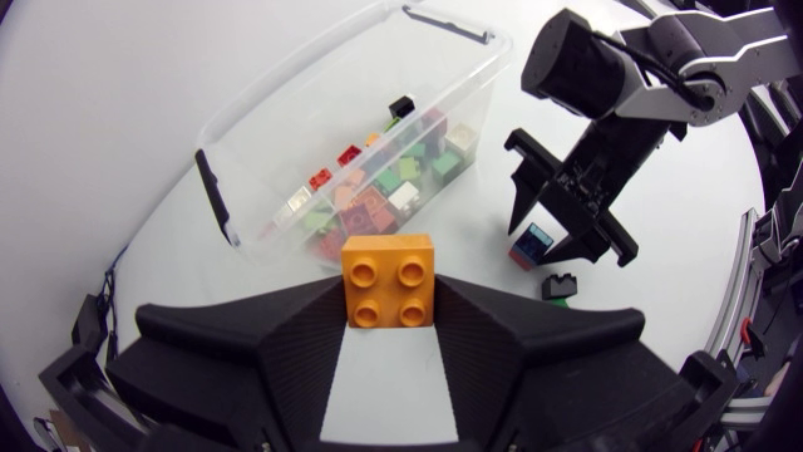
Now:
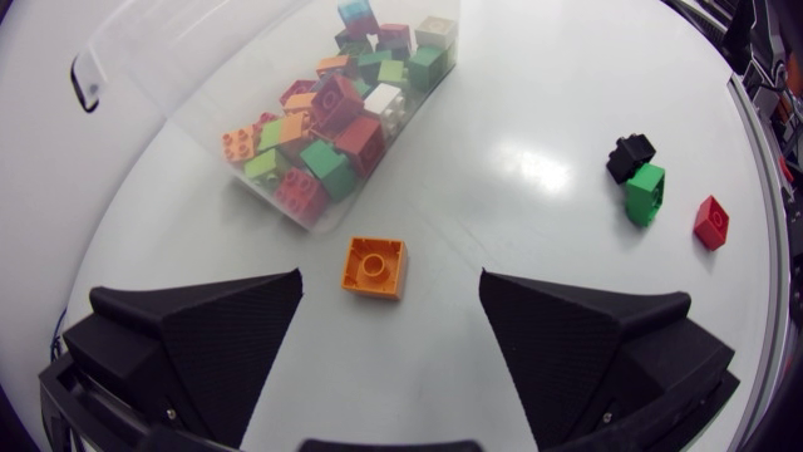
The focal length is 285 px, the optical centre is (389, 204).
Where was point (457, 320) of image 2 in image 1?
[403, 340]
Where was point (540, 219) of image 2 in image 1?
hidden
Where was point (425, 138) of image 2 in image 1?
[428, 223]
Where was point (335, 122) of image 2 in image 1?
[365, 226]
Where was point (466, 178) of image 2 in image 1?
[441, 261]
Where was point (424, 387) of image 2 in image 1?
[376, 367]
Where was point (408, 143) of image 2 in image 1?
[416, 222]
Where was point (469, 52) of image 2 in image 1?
[493, 145]
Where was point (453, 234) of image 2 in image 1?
hidden
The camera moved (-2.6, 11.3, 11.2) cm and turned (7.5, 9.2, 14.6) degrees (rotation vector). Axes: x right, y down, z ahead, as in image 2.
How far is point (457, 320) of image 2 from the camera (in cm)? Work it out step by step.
Same point in image 1: (403, 340)
Lens distortion: too large to triangulate
Depth by eye ≈ 15.2 cm
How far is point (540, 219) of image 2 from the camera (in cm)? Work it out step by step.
Same point in image 1: hidden, so can't triangulate
Depth by eye ≈ 17.0 cm
